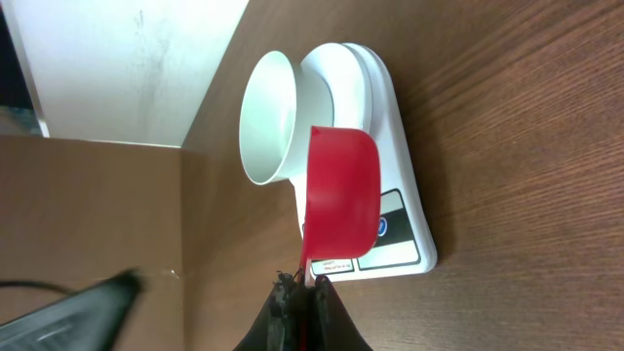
Of the surface at 275,185 and the surface at 167,203, nearest the camera position is the surface at 275,185.
Looking at the surface at 519,331 and the surface at 22,108, the camera sits closer to the surface at 519,331.
